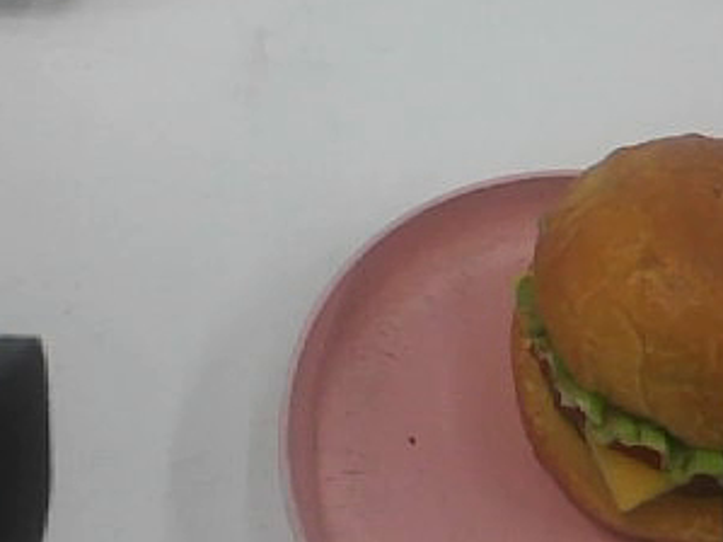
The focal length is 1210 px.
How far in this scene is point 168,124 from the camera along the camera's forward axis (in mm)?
484

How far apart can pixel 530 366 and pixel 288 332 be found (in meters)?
0.094

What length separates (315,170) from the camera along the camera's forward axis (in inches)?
18.49

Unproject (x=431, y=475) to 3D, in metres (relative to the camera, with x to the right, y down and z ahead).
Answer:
(0.022, 0.063, 0.386)

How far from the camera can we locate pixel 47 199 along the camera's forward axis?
18.18 inches

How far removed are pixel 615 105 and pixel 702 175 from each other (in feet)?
0.536

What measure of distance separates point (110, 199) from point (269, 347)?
0.300 ft

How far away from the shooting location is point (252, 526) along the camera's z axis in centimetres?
38.6

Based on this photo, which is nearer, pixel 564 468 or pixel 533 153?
pixel 564 468

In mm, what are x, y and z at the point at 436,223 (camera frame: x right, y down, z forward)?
(26, -16, 425)

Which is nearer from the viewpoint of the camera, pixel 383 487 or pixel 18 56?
pixel 383 487

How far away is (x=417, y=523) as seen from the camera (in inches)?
14.83

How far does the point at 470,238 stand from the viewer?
16.95 inches

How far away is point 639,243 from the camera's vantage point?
12.89 inches

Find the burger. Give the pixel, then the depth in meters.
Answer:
[709, 335], 0.315 meters

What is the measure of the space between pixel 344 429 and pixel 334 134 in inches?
5.34

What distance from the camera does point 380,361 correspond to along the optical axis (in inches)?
16.08
